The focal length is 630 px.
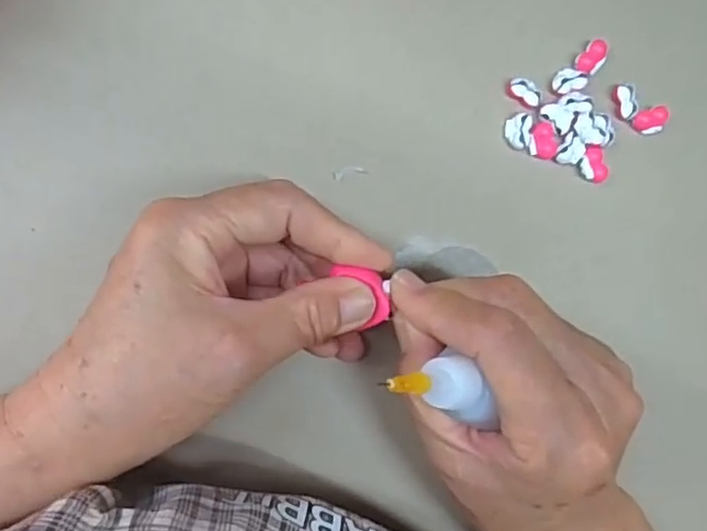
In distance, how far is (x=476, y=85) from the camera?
0.28 metres

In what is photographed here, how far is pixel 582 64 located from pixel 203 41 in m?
0.16

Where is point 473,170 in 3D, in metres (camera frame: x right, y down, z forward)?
(0.049, -0.039, 0.274)

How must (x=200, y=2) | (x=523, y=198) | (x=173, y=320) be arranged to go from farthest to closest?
(x=523, y=198) > (x=200, y=2) > (x=173, y=320)

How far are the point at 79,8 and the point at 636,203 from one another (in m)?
0.25

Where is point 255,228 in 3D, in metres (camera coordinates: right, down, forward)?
(-0.033, -0.012, 0.205)

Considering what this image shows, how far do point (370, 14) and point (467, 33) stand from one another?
1.68 inches

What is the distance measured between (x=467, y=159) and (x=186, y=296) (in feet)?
0.46

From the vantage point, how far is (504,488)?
0.696 feet

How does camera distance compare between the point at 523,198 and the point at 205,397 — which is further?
the point at 523,198

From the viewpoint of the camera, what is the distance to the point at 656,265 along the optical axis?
0.29m

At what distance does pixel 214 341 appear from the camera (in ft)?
0.61

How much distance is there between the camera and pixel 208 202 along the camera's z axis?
0.654 feet

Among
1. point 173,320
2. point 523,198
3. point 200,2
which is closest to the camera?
point 173,320

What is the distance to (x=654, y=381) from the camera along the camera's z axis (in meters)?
0.29

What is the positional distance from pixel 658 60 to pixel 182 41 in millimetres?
210

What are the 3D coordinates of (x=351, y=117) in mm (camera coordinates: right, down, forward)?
(-2, -60, 262)

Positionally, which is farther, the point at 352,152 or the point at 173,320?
the point at 352,152

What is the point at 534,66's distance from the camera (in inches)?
11.08

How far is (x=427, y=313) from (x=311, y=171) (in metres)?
0.08

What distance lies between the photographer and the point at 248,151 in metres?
0.25

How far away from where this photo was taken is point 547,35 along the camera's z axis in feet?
0.94
